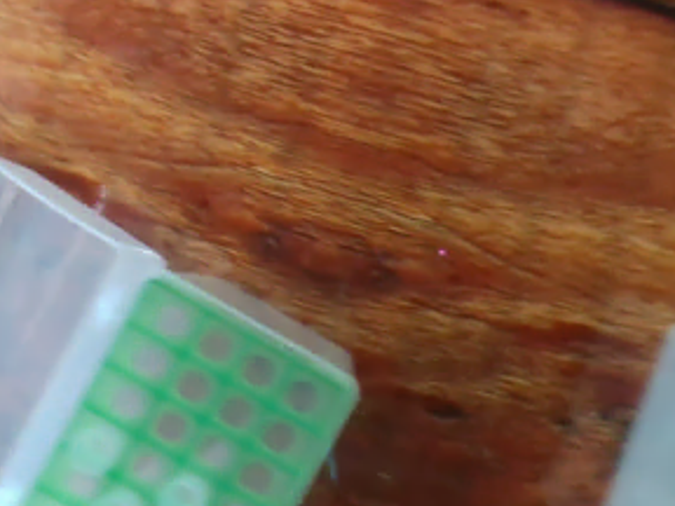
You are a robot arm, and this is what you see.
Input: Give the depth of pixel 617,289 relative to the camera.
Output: It's roughly 49.8 cm from the lens.
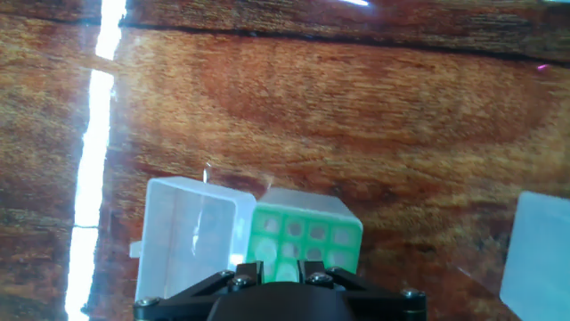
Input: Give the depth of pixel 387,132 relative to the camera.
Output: It's roughly 40.5 cm from the lens.
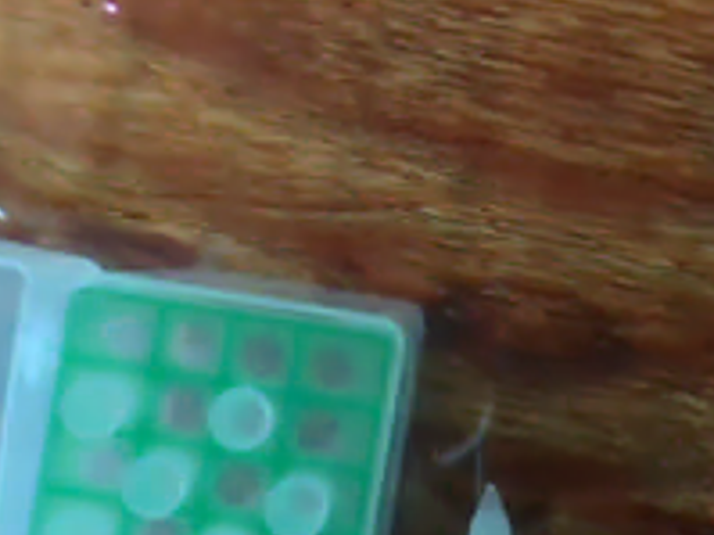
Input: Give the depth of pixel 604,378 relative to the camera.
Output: It's roughly 52.5 cm from the lens.
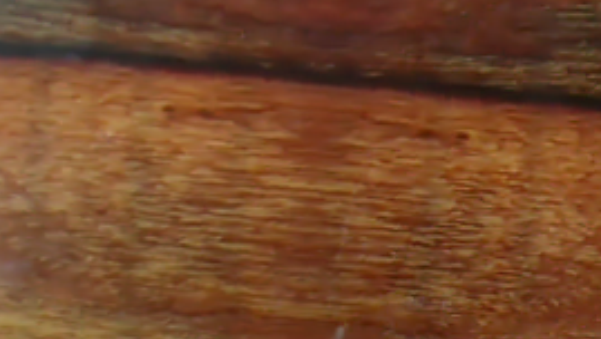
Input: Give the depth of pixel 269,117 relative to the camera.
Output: It's roughly 41.9 cm from the lens.
